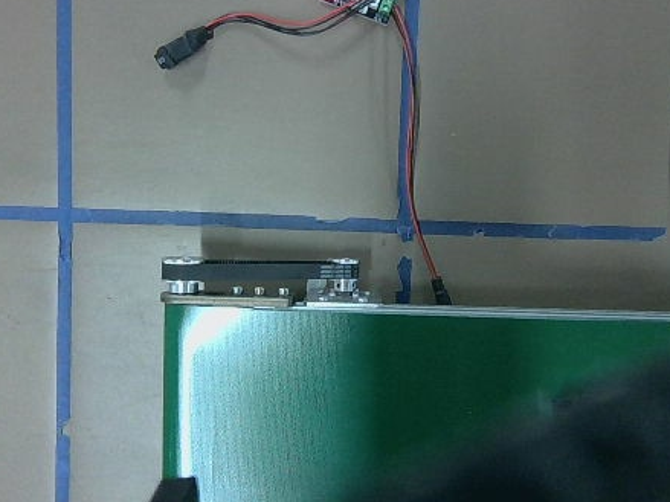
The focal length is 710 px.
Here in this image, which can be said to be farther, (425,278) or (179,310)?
(425,278)

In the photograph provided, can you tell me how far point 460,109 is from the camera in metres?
0.492

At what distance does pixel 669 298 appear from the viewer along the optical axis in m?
0.502

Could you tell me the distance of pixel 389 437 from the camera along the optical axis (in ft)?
1.447

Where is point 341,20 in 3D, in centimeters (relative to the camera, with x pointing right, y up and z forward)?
(0.4, 15.9, 48.6)

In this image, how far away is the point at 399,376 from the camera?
437 mm

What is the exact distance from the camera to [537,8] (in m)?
0.485

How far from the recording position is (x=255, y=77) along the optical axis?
0.493 metres

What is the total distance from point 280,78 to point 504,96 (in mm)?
157

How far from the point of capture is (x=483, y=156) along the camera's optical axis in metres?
0.495

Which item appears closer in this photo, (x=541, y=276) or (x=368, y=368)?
(x=368, y=368)

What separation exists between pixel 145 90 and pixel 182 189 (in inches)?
2.88

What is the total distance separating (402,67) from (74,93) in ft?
0.753

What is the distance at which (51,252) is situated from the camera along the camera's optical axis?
50.7cm

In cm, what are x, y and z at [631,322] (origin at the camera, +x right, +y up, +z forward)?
(18.2, -4.4, 43.3)

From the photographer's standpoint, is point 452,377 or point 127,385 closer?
point 452,377

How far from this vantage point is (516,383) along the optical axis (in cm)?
43.7

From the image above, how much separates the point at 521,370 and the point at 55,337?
32.4 cm

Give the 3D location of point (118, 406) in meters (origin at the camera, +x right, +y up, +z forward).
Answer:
(-0.156, -0.112, 0.517)

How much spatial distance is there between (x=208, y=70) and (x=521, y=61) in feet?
0.716

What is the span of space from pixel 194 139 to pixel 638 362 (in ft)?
1.076
